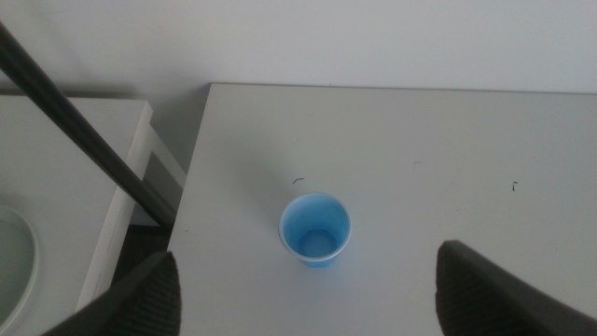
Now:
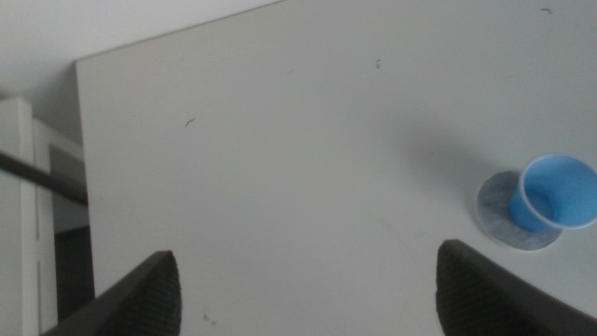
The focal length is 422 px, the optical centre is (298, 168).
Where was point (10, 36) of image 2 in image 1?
[167, 46]
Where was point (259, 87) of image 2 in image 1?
[382, 167]
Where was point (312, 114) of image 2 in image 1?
[430, 214]
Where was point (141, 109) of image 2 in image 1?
[258, 150]
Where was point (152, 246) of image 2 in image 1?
[229, 294]
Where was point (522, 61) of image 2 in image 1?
out of view
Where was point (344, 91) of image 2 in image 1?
[471, 202]
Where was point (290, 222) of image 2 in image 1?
[380, 323]
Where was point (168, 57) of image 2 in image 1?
[298, 108]
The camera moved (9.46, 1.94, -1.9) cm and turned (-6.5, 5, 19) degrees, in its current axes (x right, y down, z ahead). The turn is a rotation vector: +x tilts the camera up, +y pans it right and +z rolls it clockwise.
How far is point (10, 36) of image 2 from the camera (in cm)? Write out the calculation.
Match in image 1: (167, 46)
Lens distortion: small
With the camera's turn undone = (167, 46) rotated by (6.5, -5, -19) degrees = (77, 48)
Parallax in x = 77 - 10 = 67 px
Pixels from centre = 77 - 298 = -221 px
Depth = (focal length × move right - pixels from centre × move ahead) / parallax = (422 × 9.46 - (-221) × (-1.9)) / 67 = (3992.12 - 419.9) / 67 = 3572.22 / 67 = 53.3 cm
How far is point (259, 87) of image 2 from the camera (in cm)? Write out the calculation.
Match in image 1: (382, 167)
Lens distortion: small
With the camera's turn undone = (382, 167) rotated by (6.5, -5, -19) degrees = (333, 99)
Parallax in x = 333 - 259 = 74 px
Pixels from centre = 333 - 298 = 35 px
Depth = (focal length × move right - pixels from centre × move ahead) / parallax = (422 × 9.46 - 35 × (-1.9)) / 74 = (3992.12 - (-66.5)) / 74 = 4058.62 / 74 = 54.8 cm
